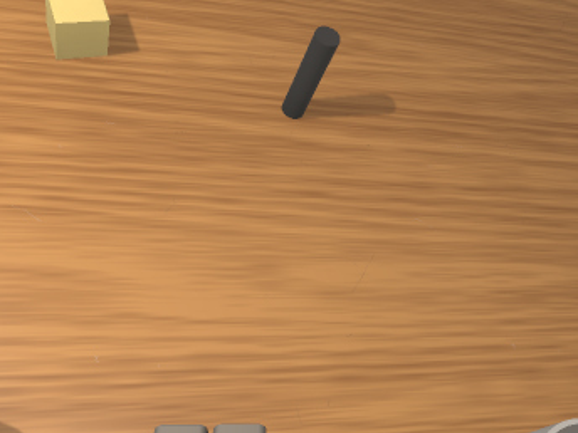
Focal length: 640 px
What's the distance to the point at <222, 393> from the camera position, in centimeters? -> 42.1 cm
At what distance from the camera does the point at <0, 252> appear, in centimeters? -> 42.2 cm
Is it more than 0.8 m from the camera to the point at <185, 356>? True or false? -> false
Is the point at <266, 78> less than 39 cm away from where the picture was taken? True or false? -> false
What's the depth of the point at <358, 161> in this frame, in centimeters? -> 55.4 cm
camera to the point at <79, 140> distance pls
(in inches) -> 19.0 in
